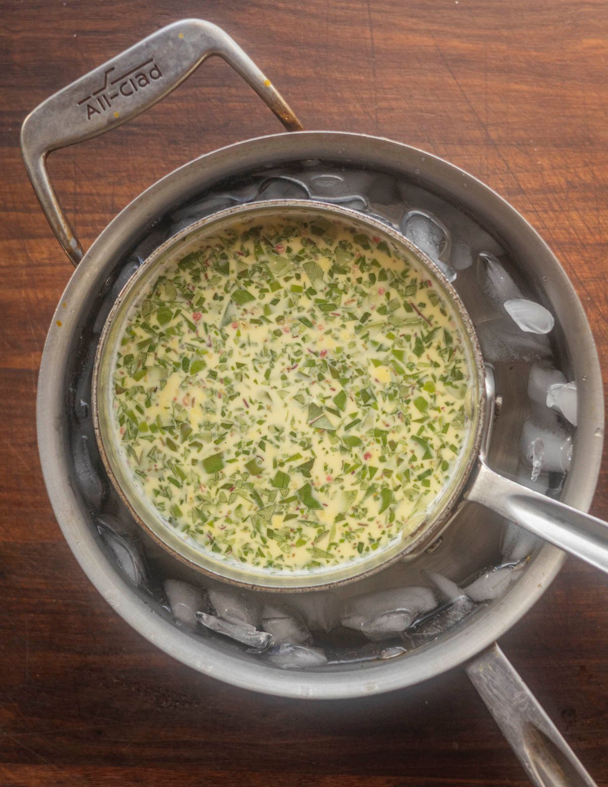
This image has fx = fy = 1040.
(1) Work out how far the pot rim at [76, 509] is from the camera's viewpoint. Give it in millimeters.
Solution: 522 millimeters
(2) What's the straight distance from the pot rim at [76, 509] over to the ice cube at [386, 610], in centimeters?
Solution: 16.6 centimeters
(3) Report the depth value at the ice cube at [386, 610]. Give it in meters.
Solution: 0.535 meters
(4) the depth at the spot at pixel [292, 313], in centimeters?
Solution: 50.1 centimeters
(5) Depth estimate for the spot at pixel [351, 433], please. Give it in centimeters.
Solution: 50.1 centimeters
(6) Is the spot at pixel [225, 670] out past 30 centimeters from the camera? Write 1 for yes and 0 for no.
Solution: 1
